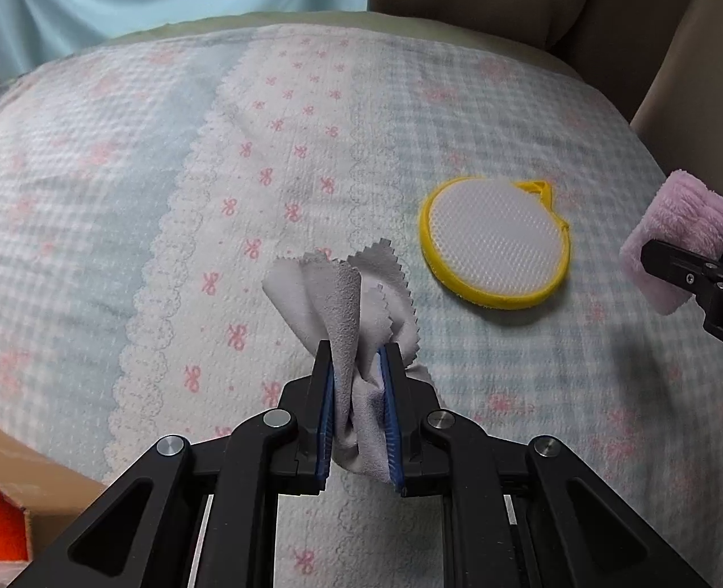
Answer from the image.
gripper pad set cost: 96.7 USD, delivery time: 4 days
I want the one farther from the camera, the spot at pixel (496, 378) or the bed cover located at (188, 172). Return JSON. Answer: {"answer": "bed cover located at (188, 172)"}
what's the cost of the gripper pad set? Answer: 96.7 USD
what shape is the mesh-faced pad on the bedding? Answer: round, with a small tab
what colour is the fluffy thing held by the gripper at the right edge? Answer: It's pink.
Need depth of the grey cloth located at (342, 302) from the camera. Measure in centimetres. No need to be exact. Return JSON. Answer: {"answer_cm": 11}
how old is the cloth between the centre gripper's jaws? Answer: Can't tell its age from the photo.
